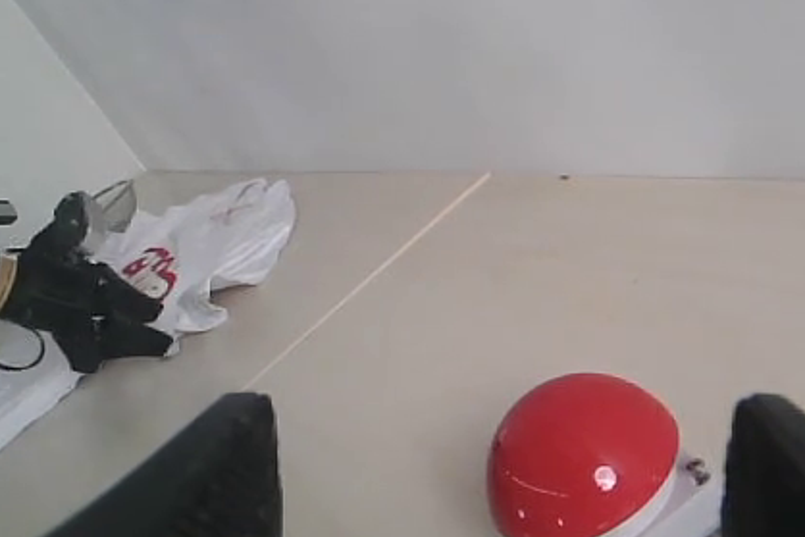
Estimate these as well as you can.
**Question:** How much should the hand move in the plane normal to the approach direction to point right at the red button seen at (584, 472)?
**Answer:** 3.7 cm right and 16.8 cm down.

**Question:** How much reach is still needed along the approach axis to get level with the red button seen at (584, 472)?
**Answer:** About 22.0 cm.

